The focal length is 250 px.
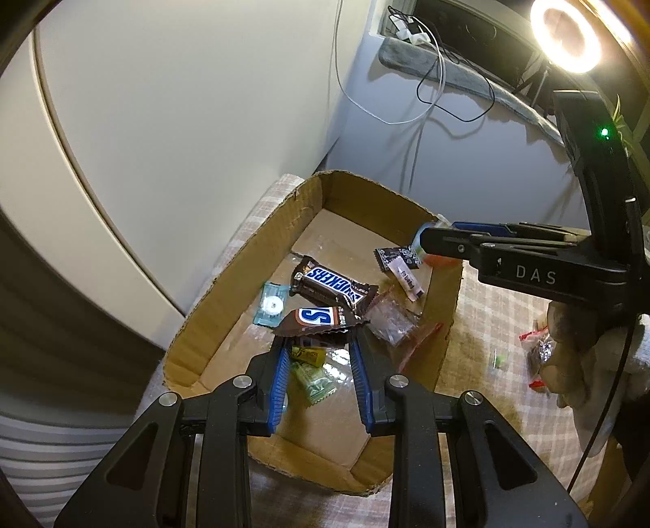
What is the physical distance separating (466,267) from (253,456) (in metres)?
0.316

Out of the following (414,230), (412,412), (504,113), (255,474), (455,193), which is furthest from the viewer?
(455,193)

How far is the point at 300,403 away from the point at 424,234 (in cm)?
16.4

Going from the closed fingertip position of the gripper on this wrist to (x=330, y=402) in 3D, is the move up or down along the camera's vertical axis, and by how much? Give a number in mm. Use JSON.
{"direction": "down", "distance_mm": 78}

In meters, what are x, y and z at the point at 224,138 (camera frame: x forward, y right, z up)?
(0.182, -0.082, 0.112)

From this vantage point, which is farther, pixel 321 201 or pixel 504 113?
pixel 504 113

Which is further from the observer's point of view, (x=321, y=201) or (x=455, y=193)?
(x=455, y=193)

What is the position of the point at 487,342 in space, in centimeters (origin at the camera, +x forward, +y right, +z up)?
(24.1, 19.9, -8.8)

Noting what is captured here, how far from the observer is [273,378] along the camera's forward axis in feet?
0.263

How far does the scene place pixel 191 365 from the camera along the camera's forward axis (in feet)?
0.547

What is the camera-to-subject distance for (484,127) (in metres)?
0.456

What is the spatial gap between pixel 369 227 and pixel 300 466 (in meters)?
0.254

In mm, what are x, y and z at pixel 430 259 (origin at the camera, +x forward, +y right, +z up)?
(279, 132, 11)

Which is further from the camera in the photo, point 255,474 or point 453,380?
point 453,380

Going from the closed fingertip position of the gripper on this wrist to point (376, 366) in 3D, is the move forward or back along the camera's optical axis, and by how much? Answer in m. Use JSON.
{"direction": "back", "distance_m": 0.042}

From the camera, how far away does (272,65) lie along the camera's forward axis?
182 millimetres

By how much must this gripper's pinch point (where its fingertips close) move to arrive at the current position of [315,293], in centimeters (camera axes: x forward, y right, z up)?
(9.8, -0.4, 1.3)

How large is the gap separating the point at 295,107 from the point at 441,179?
0.516 meters

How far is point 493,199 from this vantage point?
59.6cm

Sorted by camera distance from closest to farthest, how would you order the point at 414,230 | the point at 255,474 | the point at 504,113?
the point at 255,474 < the point at 414,230 < the point at 504,113

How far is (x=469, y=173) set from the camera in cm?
57.5

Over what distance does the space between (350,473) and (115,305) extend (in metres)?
0.211

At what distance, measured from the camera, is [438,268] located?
26.2 cm

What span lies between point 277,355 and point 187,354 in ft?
0.349

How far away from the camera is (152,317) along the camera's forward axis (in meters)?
0.162

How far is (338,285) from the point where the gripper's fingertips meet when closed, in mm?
95

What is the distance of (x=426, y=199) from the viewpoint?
0.704m
